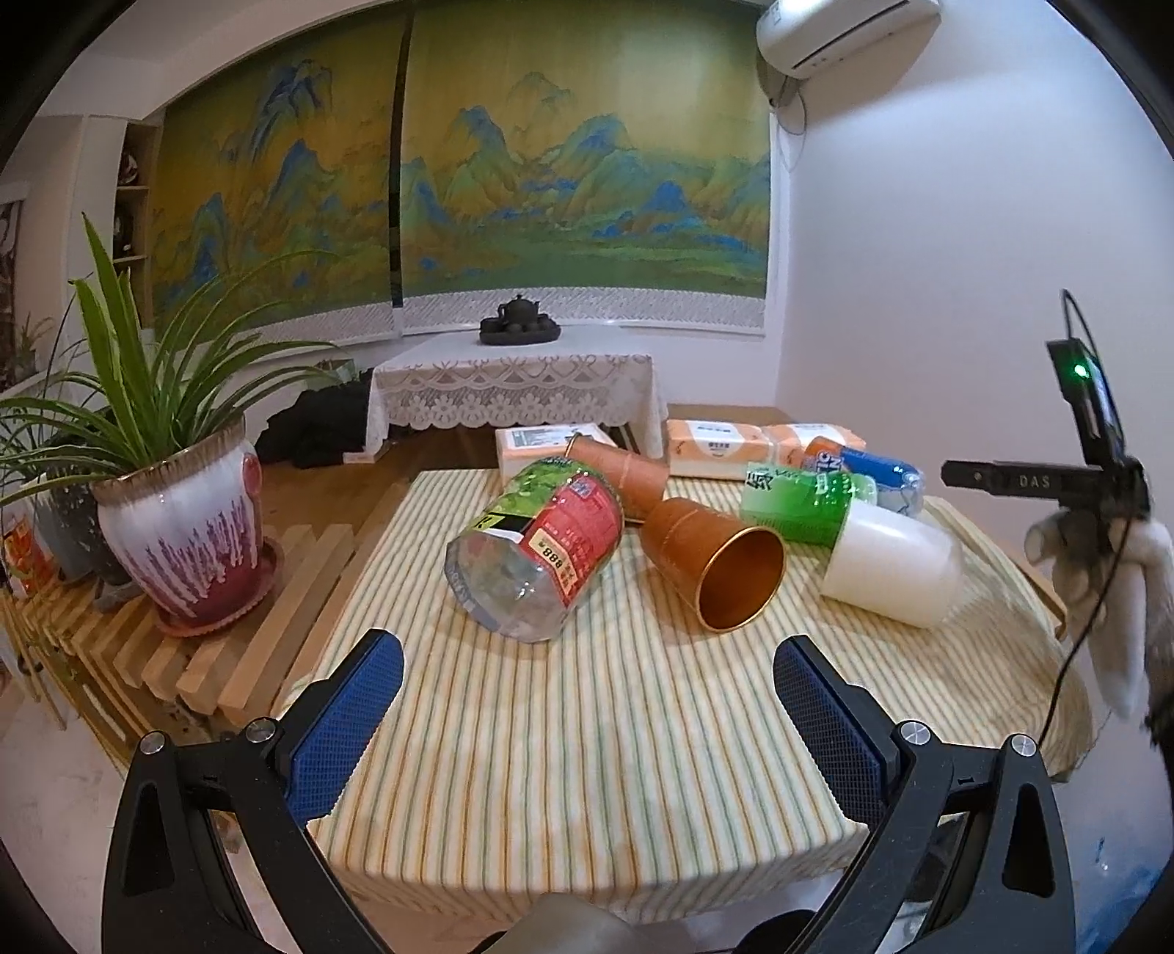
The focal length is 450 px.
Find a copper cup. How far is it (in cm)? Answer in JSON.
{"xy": [695, 538], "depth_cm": 26.9}
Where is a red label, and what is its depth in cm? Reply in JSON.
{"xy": [577, 528], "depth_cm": 25.9}
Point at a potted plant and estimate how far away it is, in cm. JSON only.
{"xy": [202, 544], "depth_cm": 23.0}
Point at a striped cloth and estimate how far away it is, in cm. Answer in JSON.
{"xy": [629, 763], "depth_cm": 19.2}
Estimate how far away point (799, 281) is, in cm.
151.9
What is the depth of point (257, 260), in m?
1.345
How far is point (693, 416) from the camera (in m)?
1.709
